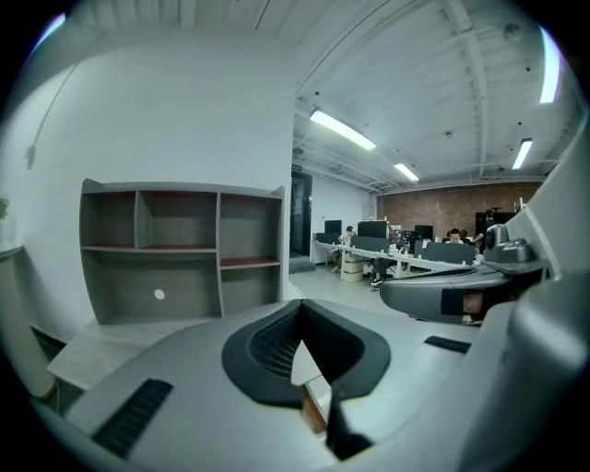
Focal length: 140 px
[request] how far between pixel column 225, row 170 and pixel column 365, row 270
[metres] Reply in plain English.
[reply] From pixel column 225, row 170 to pixel column 365, row 270 it is 3.19 m.
[request] does the camera sit more than 1 m from pixel column 356, row 295
Write 1 for yes and 0 for no.
[reply] 1
[request] Let me know the depth of pixel column 305, row 164. [metres] Reply in plain English.
[reply] From where the picture was taken, pixel column 305, row 164 is about 3.23 m away.
[request] camera to pixel column 274, row 171 distance pls
[metres] Reply in plain English.
[reply] The estimated depth of pixel column 274, row 171 from the camera is 0.66 m.
